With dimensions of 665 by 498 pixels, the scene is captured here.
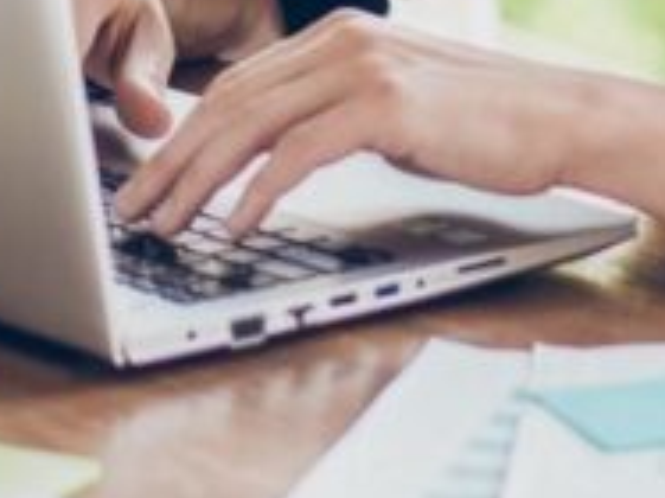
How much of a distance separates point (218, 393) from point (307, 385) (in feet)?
0.10

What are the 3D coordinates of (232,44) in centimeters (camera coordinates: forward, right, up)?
(191, -4, 9)

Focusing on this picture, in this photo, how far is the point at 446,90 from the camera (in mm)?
1488

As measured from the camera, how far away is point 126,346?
1.33 m

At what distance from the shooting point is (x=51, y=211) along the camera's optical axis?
132 cm

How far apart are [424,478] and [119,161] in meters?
0.42

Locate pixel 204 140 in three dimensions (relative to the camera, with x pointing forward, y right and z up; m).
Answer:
(1.48, -0.04, 0.04)

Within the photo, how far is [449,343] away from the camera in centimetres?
138

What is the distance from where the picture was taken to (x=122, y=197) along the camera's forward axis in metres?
1.49

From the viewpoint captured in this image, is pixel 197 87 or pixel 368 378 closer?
pixel 368 378

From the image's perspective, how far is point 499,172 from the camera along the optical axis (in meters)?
1.48

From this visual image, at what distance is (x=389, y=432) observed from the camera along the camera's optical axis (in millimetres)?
1273

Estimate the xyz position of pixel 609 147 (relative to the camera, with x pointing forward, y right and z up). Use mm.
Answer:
(1477, 96, 35)

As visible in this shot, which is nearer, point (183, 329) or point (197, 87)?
point (183, 329)

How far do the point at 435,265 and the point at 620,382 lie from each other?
123 mm

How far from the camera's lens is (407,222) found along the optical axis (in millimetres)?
1508

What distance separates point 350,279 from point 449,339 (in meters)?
0.04

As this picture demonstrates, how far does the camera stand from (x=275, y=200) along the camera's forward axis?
4.81 ft

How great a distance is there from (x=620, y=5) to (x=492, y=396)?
2141mm

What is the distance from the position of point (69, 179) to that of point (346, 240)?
0.19 metres
